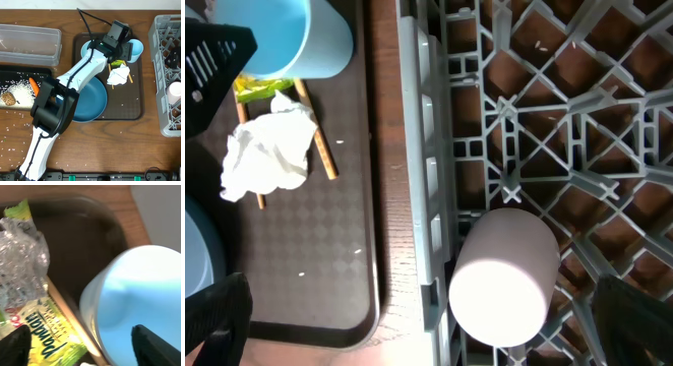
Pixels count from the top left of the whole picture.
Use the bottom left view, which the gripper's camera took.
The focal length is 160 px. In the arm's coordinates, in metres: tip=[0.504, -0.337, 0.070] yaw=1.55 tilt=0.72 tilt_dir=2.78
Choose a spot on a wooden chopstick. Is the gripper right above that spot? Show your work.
Wooden chopstick: at (66, 316)
Where the gripper would land: (63, 324)
Gap right in the image: about 0.003 m
Gap up in the image: about 0.007 m
Image right, in the arm's axes = (cos(yaw), sin(yaw)) = (cos(1.55), sin(1.55)) = (0.021, 1.000)
Image up, in the arm's axes = (-sin(yaw), cos(yaw)) = (-1.000, 0.021)
Move = gap right * image right + gap up * image up = 0.003 * (0.021, 1.000) + 0.007 * (-1.000, 0.021) = (-0.007, 0.003) m
Goal = tip + move = (0.504, -0.337) + (-0.007, 0.003) = (0.497, -0.334) m
Length of the move = sqrt((-0.007)^2 + 0.003^2) = 0.008 m
Lined up (within 0.02 m)? 0.008 < 0.02, so yes
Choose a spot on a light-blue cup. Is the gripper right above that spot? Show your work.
Light-blue cup: at (152, 305)
Where the gripper would land: (63, 324)
Gap right in the image: about 0.075 m
Gap up in the image: about 0.018 m
Image right, in the arm's axes = (cos(yaw), sin(yaw)) = (cos(1.55), sin(1.55)) = (0.021, 1.000)
Image up, in the arm's axes = (-sin(yaw), cos(yaw)) = (-1.000, 0.021)
Move = gap right * image right + gap up * image up = 0.075 * (0.021, 1.000) + 0.018 * (-1.000, 0.021) = (-0.016, 0.075) m
Goal = tip + move = (0.504, -0.337) + (-0.016, 0.075) = (0.488, -0.262) m
Length of the move = sqrt((-0.016)^2 + 0.075^2) = 0.077 m
Lined up (within 0.02 m)? 0.077 >= 0.02, so no
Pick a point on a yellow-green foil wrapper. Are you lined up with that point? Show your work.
Yellow-green foil wrapper: at (16, 285)
Where the gripper would land: (63, 324)
Gap right in the image: about -0.043 m
Gap up in the image: about 0.032 m
Image right, in the arm's axes = (cos(yaw), sin(yaw)) = (cos(1.55), sin(1.55)) = (0.021, 1.000)
Image up, in the arm's axes = (-sin(yaw), cos(yaw)) = (-1.000, 0.021)
Move = gap right * image right + gap up * image up = -0.043 * (0.021, 1.000) + 0.032 * (-1.000, 0.021) = (-0.033, -0.042) m
Goal = tip + move = (0.504, -0.337) + (-0.033, -0.042) = (0.471, -0.379) m
Length of the move = sqrt((-0.033)^2 + (-0.042)^2) = 0.053 m
Lined up (within 0.02 m)? 0.053 >= 0.02, so no
